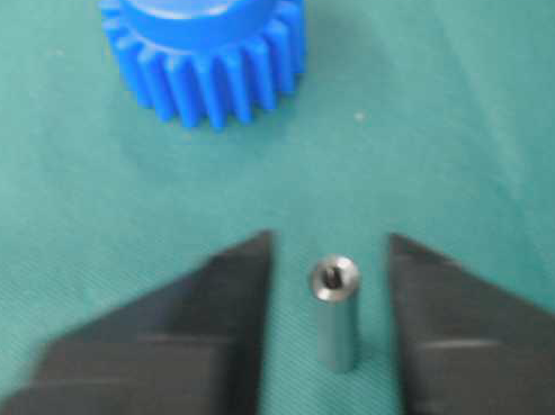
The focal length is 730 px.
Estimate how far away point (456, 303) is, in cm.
11.0
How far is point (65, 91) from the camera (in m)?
0.254
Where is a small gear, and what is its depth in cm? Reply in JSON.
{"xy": [204, 23], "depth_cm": 21.3}
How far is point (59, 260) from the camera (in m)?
0.221
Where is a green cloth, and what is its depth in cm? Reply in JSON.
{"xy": [491, 109], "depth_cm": 24.5}
